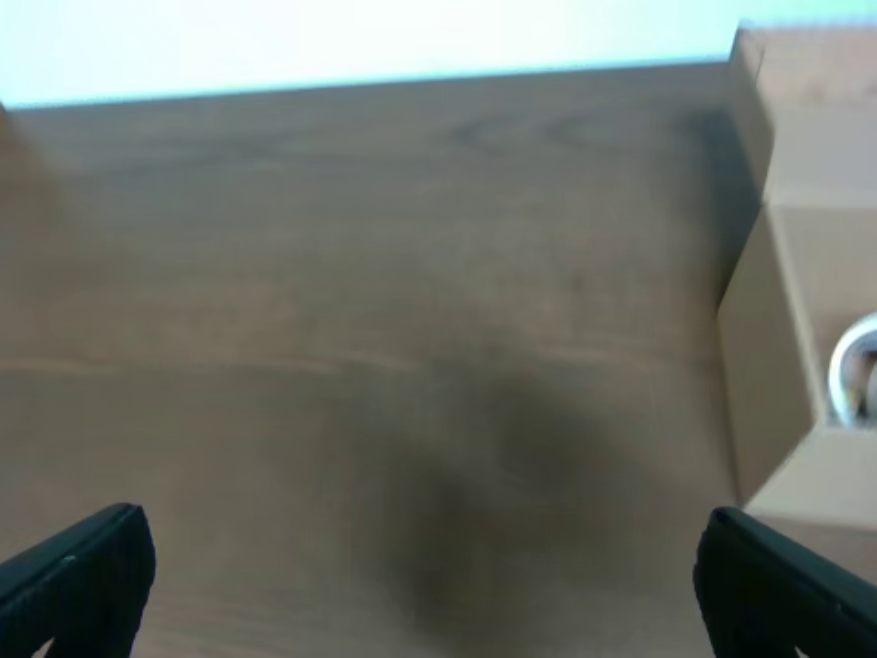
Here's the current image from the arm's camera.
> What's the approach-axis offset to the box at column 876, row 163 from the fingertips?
Estimated 25.6 centimetres.
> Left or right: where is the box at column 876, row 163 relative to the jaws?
Easy: right.
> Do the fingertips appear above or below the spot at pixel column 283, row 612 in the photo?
The fingertips appear above the spot at pixel column 283, row 612 in the photo.
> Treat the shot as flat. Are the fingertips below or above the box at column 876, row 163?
In the shot, the fingertips are below the box at column 876, row 163.
